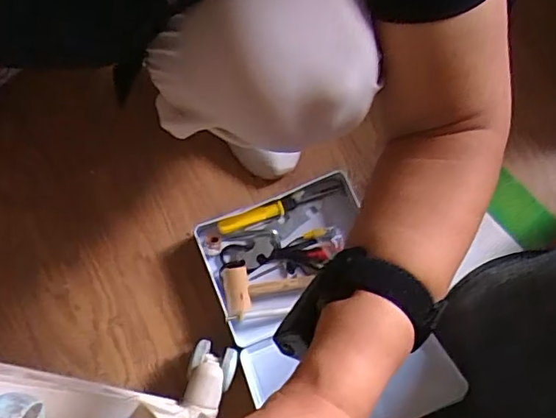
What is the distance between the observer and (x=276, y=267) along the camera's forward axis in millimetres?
643

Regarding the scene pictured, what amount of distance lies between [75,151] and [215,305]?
0.270 metres

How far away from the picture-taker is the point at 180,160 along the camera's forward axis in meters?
0.666

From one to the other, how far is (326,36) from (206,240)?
1.289 ft

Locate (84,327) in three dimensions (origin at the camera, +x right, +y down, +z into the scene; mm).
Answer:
(-230, 141, 618)

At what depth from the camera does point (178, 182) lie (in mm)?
660

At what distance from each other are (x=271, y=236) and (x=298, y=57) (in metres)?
0.393

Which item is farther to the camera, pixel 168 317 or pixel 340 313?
pixel 168 317

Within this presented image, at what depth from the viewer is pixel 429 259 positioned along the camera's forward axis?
294mm

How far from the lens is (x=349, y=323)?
0.879ft

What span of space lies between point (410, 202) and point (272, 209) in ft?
1.126

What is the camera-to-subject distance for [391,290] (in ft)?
0.920

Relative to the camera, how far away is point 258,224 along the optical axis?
64.2 centimetres

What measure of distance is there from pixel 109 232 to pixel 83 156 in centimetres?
10.7

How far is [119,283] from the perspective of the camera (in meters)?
0.630

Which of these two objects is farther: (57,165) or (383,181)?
(57,165)

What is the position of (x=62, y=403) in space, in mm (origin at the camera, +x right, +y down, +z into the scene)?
(-183, 165, 442)

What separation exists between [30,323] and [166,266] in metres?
0.168

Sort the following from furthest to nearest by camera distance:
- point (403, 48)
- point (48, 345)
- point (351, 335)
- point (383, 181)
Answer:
point (48, 345), point (383, 181), point (403, 48), point (351, 335)

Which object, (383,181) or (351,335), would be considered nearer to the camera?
(351,335)

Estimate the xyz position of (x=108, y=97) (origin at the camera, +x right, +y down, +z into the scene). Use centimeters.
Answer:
(-22.1, -14.5, 67.9)

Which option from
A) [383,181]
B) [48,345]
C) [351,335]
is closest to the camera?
[351,335]

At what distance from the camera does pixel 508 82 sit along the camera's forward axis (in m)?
0.327
